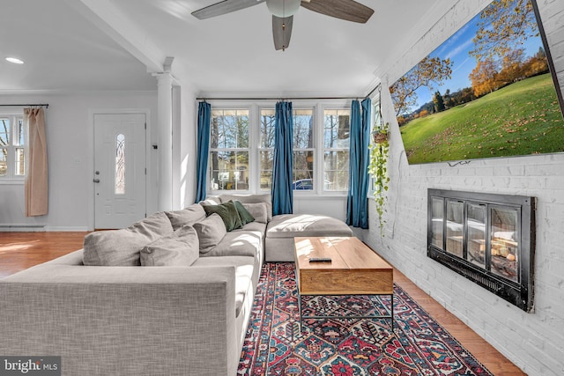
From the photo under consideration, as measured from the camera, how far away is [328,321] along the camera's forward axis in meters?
2.14

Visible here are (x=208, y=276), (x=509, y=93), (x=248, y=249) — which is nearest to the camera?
(x=208, y=276)

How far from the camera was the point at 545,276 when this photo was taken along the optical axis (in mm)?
1470

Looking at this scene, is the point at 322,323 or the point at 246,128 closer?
the point at 322,323

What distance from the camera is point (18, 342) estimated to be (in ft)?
3.86

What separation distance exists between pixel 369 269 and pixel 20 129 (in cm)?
665

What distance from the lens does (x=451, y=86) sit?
212cm

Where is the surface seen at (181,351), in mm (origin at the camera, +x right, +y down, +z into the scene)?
(-424, 689, 1201)

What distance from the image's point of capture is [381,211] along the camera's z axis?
3.79m

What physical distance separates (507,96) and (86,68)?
480cm

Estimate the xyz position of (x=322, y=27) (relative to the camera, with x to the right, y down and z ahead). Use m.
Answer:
(0.40, -1.55, 2.77)

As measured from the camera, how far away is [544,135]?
1.41 metres

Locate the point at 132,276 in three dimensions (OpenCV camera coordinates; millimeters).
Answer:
(-660, 389, 1263)

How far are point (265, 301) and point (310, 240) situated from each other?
2.53 ft

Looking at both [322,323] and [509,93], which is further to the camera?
[322,323]

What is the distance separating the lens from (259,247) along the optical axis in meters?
3.00

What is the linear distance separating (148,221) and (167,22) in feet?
6.18

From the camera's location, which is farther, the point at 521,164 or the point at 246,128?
the point at 246,128

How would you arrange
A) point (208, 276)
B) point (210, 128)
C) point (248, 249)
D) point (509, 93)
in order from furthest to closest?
point (210, 128)
point (248, 249)
point (509, 93)
point (208, 276)

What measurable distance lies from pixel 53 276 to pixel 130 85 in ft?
14.5

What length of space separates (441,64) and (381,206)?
6.91 feet

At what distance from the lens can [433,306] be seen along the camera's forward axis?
7.91 ft

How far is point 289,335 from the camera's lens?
6.44 feet
